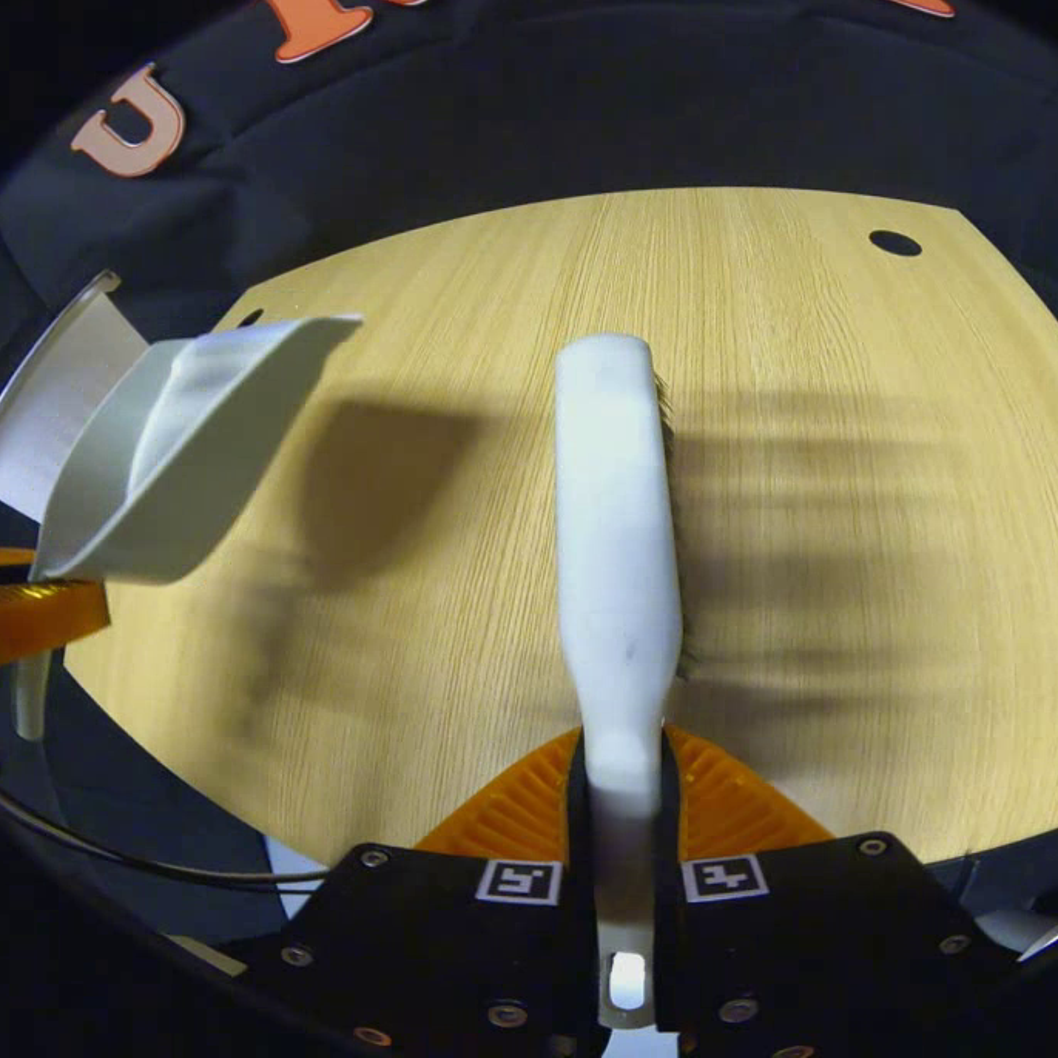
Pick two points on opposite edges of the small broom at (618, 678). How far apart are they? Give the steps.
True size: about 2.4 cm
Opposite edges: (572, 681), (675, 676)
Size in pixels = sqrt((675 - 572)^2 + (681 - 676)^2) = 103 px
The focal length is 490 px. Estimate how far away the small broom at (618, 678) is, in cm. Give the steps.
Depth = focal length * true size / size in pixels = 490 * 2.4 / 103 = 11.4 cm
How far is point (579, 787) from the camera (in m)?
0.104
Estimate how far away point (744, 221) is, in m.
0.334
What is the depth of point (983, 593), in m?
0.179
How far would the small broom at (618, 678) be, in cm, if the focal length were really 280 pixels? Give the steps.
Depth = focal length * true size / size in pixels = 280 * 2.4 / 103 = 6.5 cm
